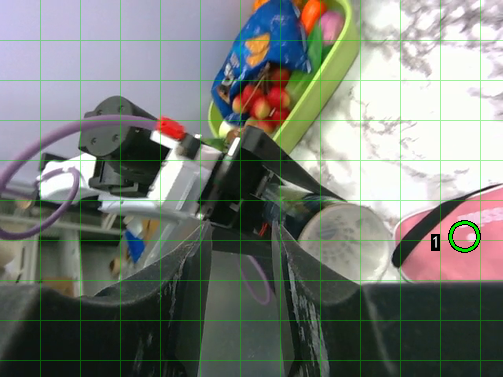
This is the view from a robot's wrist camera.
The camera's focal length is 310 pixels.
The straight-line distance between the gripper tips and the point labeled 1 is 13.1 inches.
